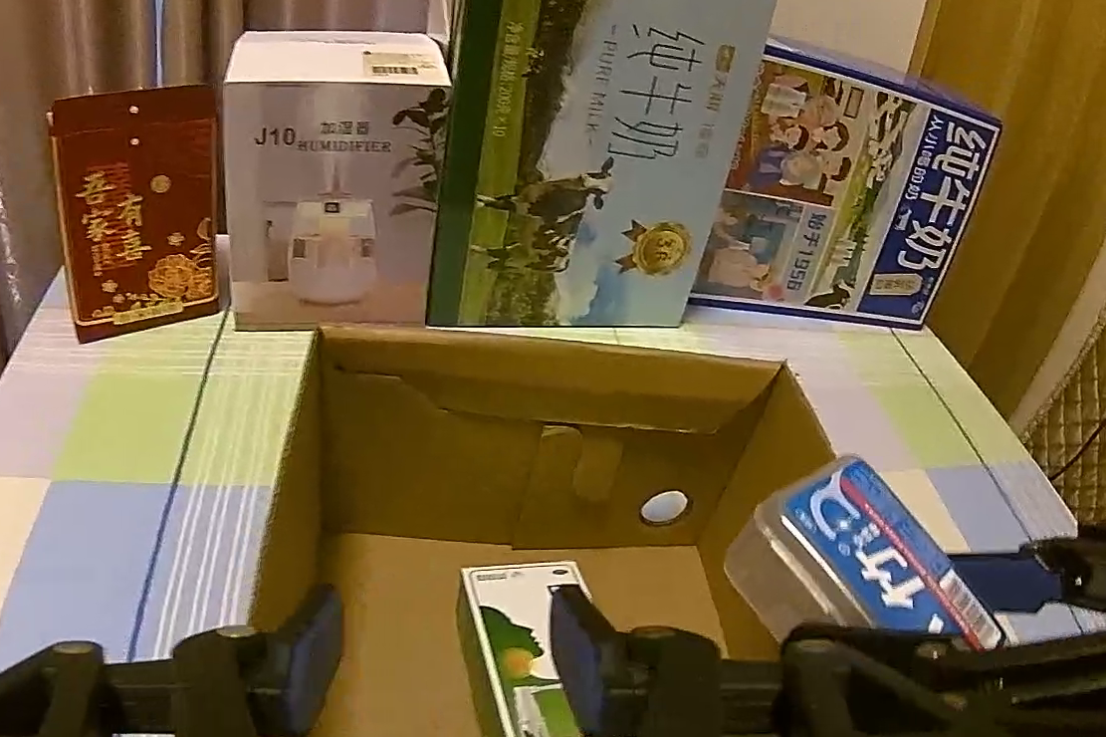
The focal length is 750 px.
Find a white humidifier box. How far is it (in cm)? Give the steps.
Location: (332, 234)
Endpoints: (288, 251), (374, 251)
Span in pixels = 374 - 288 = 86 px
Physical span ≈ 5.6 cm
Distance = focal length * physical span / span in pixels = 750 * 5.6 / 86 = 48.8 cm
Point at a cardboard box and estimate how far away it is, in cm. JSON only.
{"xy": [332, 122], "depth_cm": 41.0}
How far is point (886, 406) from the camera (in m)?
0.522
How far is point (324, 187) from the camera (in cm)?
43.7
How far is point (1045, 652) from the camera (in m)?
0.108
